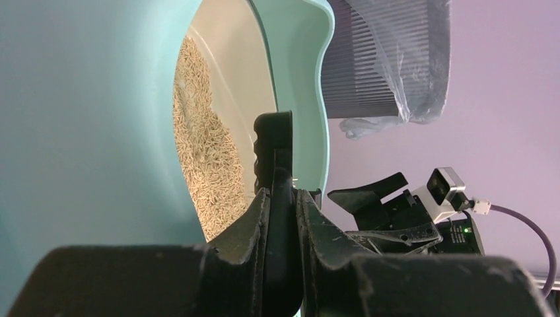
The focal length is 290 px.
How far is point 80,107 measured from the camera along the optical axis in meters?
0.083

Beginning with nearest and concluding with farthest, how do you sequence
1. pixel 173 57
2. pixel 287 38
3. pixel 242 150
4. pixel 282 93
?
pixel 173 57, pixel 287 38, pixel 282 93, pixel 242 150

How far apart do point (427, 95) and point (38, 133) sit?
0.359m

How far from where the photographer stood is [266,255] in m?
0.095

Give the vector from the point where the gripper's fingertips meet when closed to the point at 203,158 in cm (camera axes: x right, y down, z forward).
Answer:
(-10.4, -2.0, 21.6)

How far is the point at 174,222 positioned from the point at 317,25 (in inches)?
10.42

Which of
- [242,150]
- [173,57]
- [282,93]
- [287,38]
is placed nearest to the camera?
[173,57]

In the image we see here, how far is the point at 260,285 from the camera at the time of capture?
0.254ft

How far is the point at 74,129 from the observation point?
0.086 m

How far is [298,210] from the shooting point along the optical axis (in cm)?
11.9

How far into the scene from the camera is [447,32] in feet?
0.995

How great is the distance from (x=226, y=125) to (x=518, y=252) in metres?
0.902

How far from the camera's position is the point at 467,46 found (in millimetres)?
673

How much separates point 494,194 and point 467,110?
0.246 meters

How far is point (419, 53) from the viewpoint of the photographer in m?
0.315

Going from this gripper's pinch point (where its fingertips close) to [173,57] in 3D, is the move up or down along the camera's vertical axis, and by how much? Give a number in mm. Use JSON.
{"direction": "up", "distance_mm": 52}

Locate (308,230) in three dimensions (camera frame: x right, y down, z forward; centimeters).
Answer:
(0.8, 2.4, 9.5)

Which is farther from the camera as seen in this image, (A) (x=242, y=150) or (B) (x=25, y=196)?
(A) (x=242, y=150)

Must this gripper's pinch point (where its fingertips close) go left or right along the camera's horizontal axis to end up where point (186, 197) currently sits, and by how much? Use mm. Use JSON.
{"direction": "left", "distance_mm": 36}

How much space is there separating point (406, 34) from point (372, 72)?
53 millimetres

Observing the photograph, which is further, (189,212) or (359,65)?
(359,65)

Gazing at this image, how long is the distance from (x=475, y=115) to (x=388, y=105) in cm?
48.7

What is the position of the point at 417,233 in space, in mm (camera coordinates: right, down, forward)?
(175, 99, 375)

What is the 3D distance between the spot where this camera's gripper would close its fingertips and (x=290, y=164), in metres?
0.035

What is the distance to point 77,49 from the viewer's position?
0.253ft

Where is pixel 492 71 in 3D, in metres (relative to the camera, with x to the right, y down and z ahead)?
(0.497, -0.208, 0.675)

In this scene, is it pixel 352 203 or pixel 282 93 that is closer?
pixel 282 93
